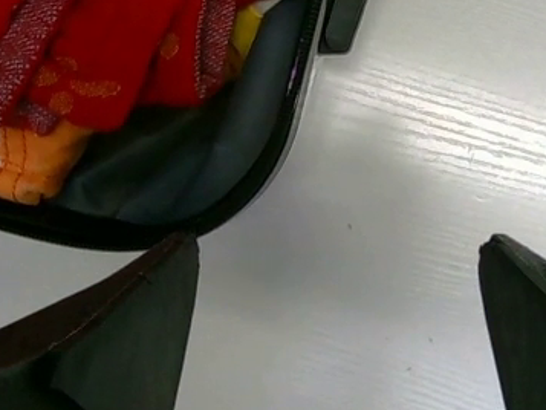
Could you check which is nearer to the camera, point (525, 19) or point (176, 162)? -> Point (176, 162)
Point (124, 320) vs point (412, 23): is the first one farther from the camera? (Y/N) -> N
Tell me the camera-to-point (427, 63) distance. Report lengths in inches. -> Roughly 12.3 inches
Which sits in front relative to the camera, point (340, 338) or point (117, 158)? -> Point (117, 158)
